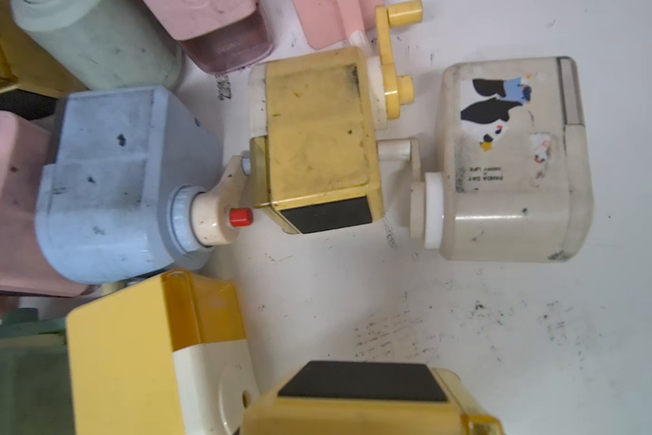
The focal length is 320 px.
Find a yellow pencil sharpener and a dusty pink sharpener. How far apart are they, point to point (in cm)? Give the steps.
Yellow pencil sharpener: pixel (324, 99), depth ≈ 15.3 cm
Dusty pink sharpener: pixel (202, 2), depth ≈ 16.9 cm
Difference across the image ≈ 8.7 cm
Depth difference = 16.9 - 15.3 = 1.6 cm
Straight-line distance = √(difference across the image² + depth difference²) = √(8.7² + 1.6²) = 8.8 cm
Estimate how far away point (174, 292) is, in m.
0.143
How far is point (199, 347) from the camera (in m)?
0.140
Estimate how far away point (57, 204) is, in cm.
14.4
